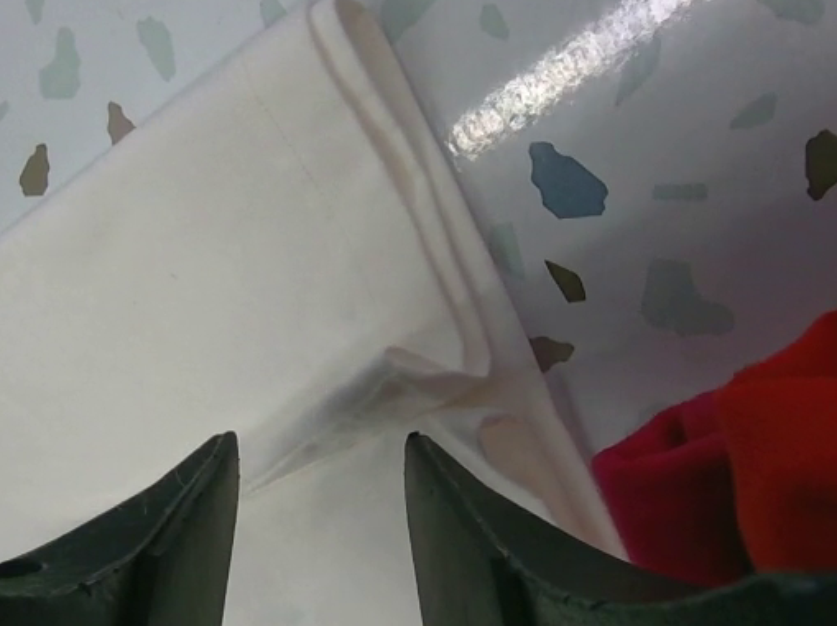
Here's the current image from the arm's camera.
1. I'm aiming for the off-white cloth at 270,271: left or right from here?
left
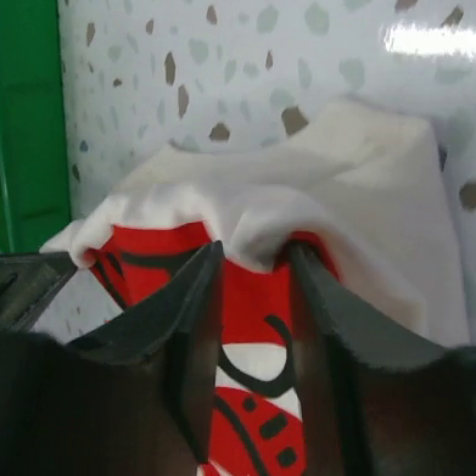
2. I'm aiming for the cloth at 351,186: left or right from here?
right
